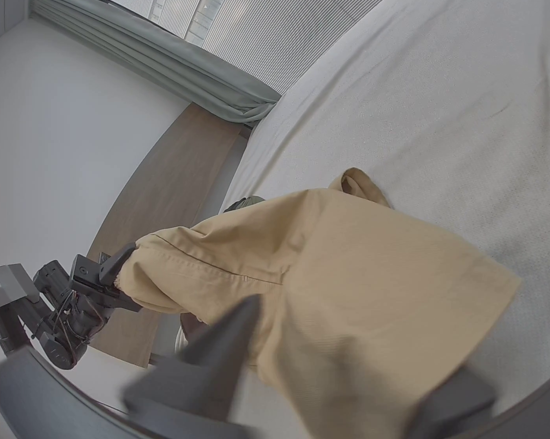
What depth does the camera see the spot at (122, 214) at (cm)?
Looks like 85.0cm.
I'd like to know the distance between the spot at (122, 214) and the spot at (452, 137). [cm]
~113.6cm
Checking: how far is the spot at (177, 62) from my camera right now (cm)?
96.4cm or so.
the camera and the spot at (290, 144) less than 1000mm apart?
yes
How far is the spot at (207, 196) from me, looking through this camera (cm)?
The depth is 108.6cm.
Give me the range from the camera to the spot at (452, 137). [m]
0.141m.
